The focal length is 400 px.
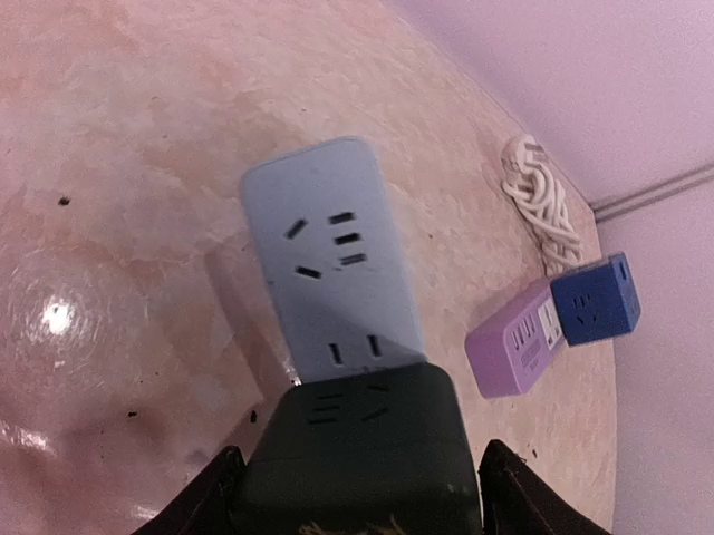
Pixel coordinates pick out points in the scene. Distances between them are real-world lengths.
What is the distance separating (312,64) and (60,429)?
24.7 cm

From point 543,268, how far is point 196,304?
340 millimetres

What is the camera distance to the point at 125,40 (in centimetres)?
15.5

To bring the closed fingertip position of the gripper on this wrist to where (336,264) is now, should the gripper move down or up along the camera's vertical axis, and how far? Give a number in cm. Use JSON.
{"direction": "up", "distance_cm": 5.2}

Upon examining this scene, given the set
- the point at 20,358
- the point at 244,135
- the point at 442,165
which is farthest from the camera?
the point at 442,165

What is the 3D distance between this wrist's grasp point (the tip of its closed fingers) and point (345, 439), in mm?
12

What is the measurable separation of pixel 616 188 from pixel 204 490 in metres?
0.725

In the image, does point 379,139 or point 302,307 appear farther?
point 379,139

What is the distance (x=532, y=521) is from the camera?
0.060 metres

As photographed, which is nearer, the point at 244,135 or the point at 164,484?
the point at 164,484

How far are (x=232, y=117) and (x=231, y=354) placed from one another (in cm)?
11.9

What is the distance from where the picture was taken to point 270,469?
81 mm

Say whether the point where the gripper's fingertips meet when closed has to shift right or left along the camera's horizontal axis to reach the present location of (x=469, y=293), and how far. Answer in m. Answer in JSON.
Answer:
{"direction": "right", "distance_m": 0.078}

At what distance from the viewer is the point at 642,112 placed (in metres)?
0.421

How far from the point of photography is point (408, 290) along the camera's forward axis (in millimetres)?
119

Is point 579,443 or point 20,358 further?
point 579,443

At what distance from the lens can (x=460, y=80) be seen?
1.233ft

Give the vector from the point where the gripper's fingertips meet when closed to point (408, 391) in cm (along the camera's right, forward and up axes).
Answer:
(1.3, 1.2, 1.6)

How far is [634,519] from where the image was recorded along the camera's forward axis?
1.329 ft

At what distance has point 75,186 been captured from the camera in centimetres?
12.9

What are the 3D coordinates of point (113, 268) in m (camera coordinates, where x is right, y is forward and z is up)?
(-0.095, 0.133, 0.000)

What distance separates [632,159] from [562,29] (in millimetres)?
278

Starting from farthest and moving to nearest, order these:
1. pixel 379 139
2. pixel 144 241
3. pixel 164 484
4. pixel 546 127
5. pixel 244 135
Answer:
pixel 546 127
pixel 379 139
pixel 244 135
pixel 144 241
pixel 164 484

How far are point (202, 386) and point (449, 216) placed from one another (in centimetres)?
20.8

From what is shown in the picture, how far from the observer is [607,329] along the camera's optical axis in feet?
0.872

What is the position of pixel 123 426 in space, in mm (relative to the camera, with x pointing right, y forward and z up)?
(-86, 119, -58)

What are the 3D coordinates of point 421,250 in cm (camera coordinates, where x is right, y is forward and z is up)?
(4.0, 25.1, 1.2)
